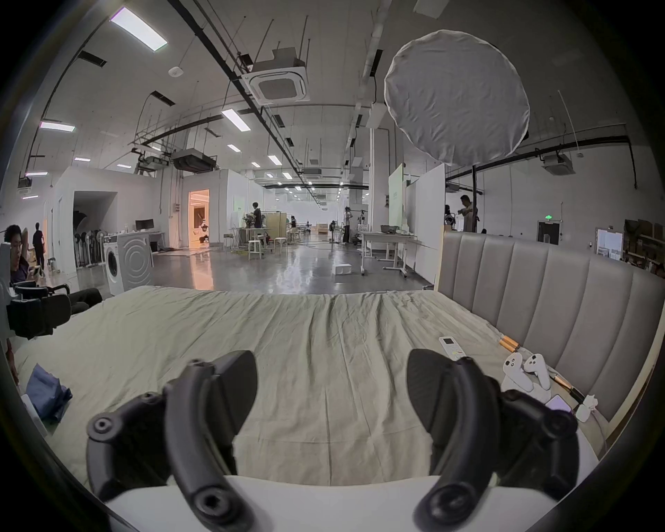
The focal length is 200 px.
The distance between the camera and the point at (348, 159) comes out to 23.2 ft.
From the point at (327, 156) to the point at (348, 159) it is 2.9 ft.
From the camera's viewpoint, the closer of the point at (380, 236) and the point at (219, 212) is the point at (380, 236).
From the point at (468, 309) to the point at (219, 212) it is 24.8 ft.
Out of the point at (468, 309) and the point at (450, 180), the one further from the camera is the point at (450, 180).
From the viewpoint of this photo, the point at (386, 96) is 2.8 ft away.
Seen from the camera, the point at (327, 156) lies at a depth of 23.9 ft.
